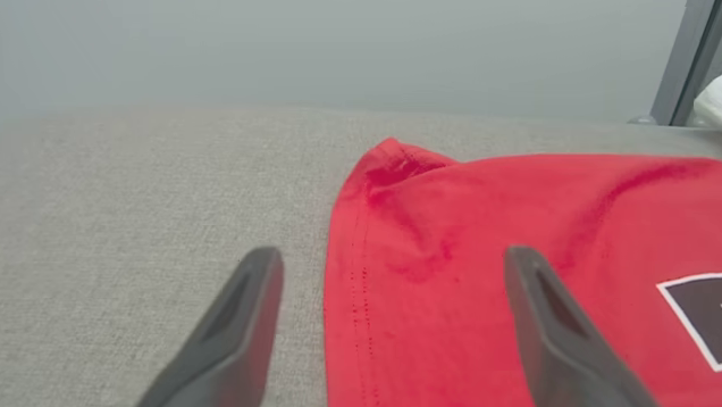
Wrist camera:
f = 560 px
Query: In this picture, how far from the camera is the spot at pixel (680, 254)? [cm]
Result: The depth is 22.7 cm.
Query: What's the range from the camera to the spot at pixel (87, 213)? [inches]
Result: It's about 11.2 in away.
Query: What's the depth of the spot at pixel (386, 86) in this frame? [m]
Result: I'd say 0.660 m.
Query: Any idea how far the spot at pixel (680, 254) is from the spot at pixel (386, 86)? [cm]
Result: That's roughly 47.2 cm.
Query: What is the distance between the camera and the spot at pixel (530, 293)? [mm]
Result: It's about 93 mm away.
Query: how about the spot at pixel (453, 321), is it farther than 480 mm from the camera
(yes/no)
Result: No
